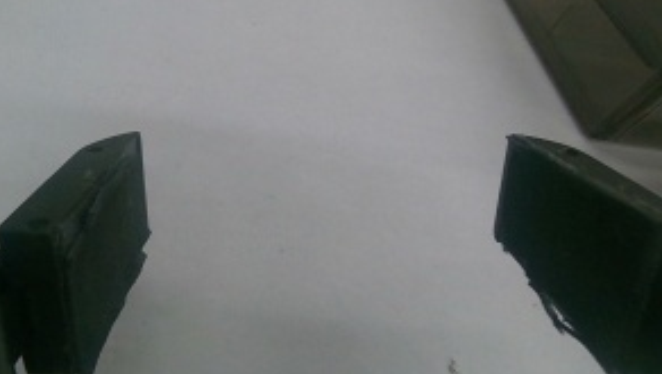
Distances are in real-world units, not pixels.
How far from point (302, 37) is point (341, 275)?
110 millimetres

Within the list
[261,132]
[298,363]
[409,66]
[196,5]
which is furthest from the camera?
[409,66]

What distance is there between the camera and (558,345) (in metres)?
0.154

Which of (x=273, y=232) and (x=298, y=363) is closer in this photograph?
(x=298, y=363)

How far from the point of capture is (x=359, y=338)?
13.3cm

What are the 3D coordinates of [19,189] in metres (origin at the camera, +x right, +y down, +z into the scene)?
(-0.084, 0.001, 0.124)

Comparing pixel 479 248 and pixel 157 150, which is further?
pixel 479 248

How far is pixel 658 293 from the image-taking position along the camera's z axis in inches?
2.99

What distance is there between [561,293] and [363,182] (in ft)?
0.278

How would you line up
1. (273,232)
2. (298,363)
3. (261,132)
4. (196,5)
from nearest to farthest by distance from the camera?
1. (298,363)
2. (273,232)
3. (261,132)
4. (196,5)

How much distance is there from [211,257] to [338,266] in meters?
0.037

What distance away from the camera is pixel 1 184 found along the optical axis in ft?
0.402

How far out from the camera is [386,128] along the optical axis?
18.9cm

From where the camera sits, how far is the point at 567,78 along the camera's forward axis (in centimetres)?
24.1

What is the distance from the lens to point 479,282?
6.25 inches

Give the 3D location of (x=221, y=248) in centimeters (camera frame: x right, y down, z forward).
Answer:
(-3.1, 1.7, 13.6)

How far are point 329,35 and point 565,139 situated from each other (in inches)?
4.35

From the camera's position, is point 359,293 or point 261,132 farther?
point 261,132

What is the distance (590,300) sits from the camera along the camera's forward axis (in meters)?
0.086

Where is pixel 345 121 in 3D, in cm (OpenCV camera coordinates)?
(0.5, -2.5, 18.3)

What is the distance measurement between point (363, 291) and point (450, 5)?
0.601 ft

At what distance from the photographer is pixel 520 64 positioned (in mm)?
249

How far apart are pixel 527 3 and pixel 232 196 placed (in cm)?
21.0
